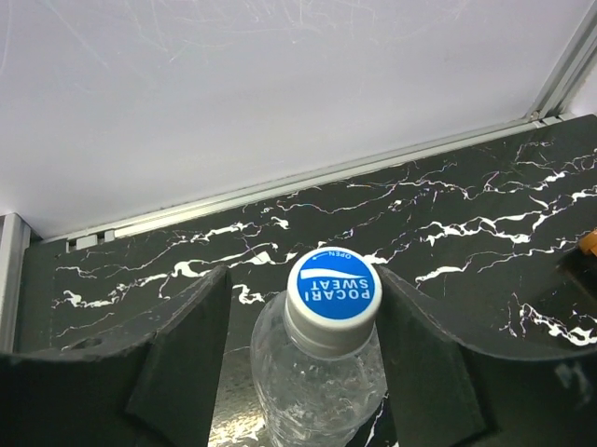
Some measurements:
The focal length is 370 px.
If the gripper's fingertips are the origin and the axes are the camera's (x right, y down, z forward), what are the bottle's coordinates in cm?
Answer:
[0.7, 2.6, -2.0]
